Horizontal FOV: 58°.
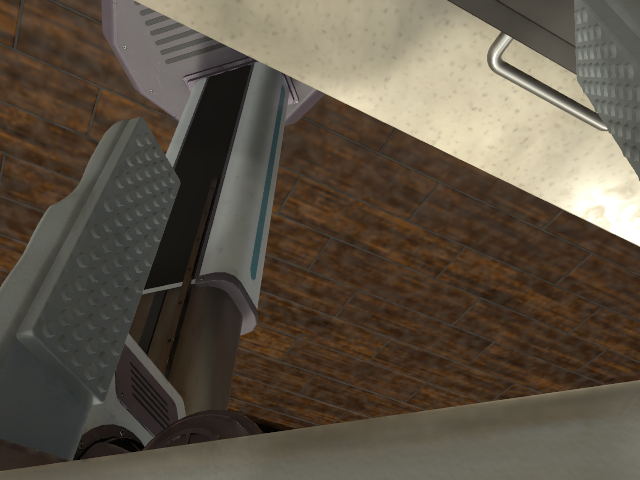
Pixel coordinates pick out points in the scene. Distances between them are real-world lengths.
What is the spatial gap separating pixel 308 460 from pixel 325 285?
2042 millimetres

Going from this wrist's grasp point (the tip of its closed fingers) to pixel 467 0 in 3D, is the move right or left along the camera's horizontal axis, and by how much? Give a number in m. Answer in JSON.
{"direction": "right", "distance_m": 0.098}

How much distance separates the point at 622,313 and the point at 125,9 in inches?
75.76

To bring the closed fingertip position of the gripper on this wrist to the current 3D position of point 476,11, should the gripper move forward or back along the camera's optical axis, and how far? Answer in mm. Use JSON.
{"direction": "forward", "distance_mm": 279}

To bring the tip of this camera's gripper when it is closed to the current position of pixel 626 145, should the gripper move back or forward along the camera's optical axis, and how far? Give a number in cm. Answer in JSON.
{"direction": "back", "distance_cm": 3.2}

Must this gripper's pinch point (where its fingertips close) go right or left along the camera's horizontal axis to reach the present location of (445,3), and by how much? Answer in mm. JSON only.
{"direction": "right", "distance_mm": 106}

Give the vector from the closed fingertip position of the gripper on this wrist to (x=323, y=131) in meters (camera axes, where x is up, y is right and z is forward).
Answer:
(0.275, 0.002, 1.517)

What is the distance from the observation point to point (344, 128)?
1.650m

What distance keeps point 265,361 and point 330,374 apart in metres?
0.281

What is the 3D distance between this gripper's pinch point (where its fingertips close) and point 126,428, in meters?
0.372

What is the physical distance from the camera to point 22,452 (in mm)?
80

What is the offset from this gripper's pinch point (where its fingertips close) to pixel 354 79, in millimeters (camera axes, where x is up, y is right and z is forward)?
(125, 26, 436)

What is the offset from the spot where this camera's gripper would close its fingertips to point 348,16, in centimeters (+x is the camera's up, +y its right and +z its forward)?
(17.1, 1.8, 39.5)

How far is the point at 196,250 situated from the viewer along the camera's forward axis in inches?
31.75

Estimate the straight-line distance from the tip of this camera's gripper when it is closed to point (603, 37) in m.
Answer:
0.056

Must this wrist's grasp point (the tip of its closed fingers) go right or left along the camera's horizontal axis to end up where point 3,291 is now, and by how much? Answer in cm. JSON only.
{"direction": "left", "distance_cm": 6.5}

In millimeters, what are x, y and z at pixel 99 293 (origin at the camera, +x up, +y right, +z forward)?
(-11, -43, 114)

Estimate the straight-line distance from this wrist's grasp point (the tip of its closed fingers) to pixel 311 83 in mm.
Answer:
458

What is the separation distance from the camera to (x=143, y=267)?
131 mm

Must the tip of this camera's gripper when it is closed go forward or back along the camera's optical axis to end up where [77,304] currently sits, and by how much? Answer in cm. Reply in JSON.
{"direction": "back", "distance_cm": 3.5}
